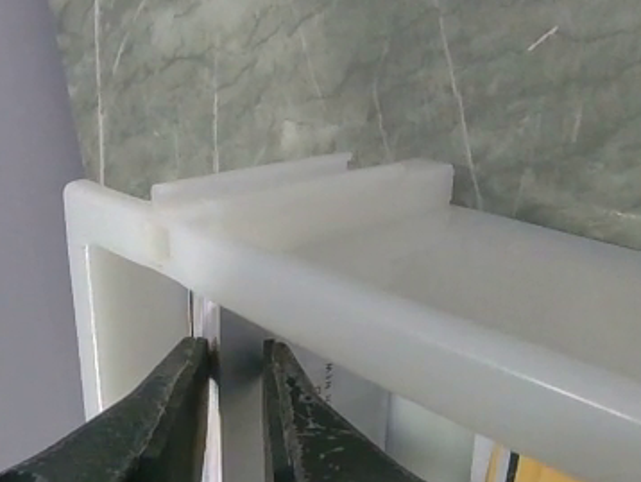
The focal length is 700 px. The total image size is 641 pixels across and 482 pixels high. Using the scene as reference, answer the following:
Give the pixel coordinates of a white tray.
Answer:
[410, 285]

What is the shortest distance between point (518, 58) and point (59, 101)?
0.745ft

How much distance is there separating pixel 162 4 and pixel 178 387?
0.536ft

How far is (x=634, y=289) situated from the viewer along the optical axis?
12.2cm

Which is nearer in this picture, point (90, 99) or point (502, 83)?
point (502, 83)

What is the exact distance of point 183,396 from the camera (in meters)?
0.105

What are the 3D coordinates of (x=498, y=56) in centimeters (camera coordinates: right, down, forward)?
(3.7, -3.9, 15.2)

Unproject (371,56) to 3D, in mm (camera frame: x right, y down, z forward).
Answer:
(12, -45, 176)

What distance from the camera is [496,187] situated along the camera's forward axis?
158 mm

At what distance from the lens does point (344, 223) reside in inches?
5.74

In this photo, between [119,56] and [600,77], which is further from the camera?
[119,56]

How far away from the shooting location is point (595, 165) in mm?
142

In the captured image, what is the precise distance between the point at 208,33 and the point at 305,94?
46 mm

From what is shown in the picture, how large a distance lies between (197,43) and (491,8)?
105 mm

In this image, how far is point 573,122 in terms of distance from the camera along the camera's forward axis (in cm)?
14.3

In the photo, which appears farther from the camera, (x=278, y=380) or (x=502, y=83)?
(x=502, y=83)

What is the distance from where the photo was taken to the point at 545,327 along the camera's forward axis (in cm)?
10.4

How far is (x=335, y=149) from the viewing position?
0.625ft
